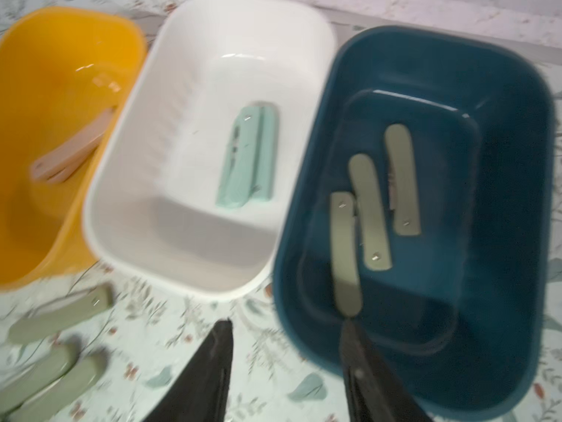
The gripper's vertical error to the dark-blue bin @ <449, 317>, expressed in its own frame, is 9.2 cm down.
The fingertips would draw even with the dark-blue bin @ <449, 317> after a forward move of 8.3 cm.
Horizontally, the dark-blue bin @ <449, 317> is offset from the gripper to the right.
